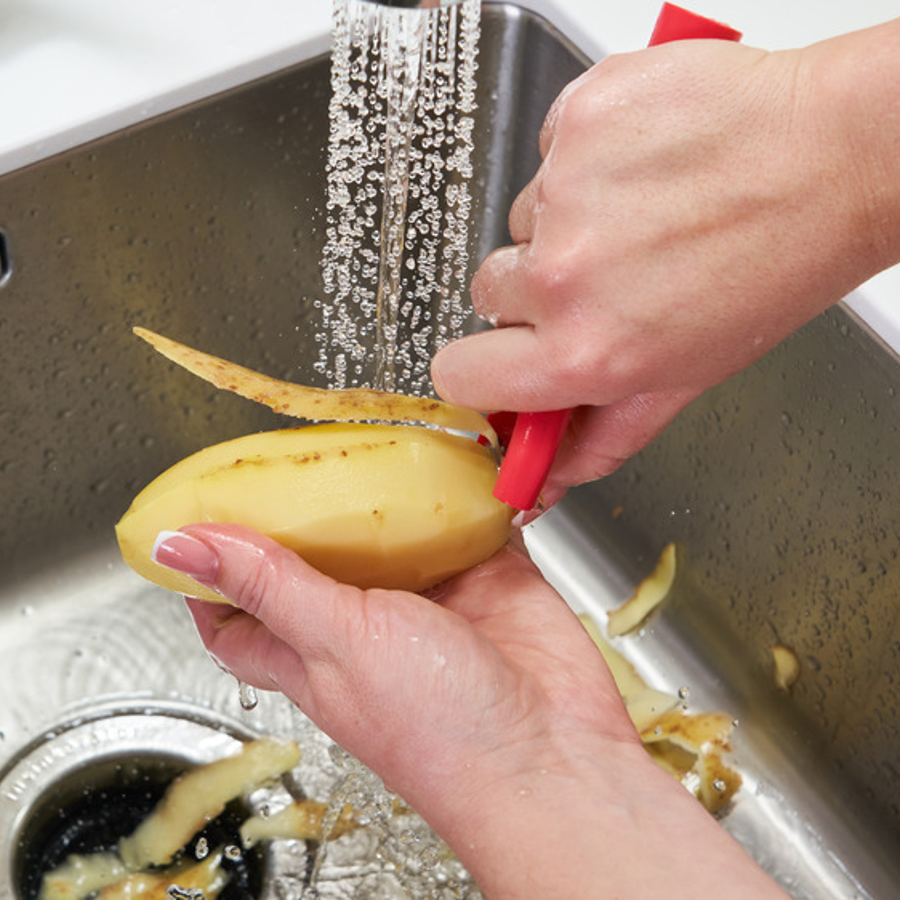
**Depth of the peeled potato from the viewer?
1) 36.9 centimeters
2) 63.7 centimeters
3) 21.3 centimeters
4) 110.1 centimeters**
2

**Can u tell how long the potato peel @ (319, 396) is
1) 24.1 centimeters
2) 51.8 centimeters
3) 11.2 centimeters**
3

**Sanity check: how long is the peeled potato really?
1) 10.9 centimeters
2) 5.4 centimeters**
1

**Looking at this photo, what's the depth of the potato peel @ (319, 396)?
1) 111.2 centimeters
2) 65.7 centimeters**
2

